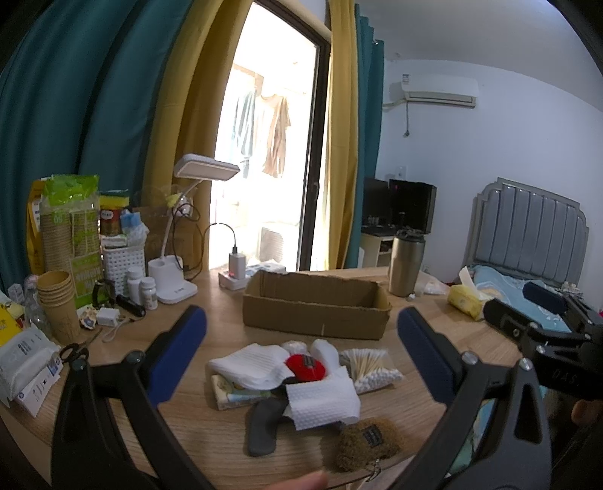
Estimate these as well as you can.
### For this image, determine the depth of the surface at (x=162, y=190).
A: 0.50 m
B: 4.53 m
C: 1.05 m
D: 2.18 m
A

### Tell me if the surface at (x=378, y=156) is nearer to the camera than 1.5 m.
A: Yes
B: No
B

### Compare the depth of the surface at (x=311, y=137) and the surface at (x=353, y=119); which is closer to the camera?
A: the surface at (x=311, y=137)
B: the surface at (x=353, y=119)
B

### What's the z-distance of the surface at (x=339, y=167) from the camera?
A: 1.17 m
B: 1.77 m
A

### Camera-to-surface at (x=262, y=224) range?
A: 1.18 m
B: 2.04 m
B

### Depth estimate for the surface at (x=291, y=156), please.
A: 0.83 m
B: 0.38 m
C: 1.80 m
C

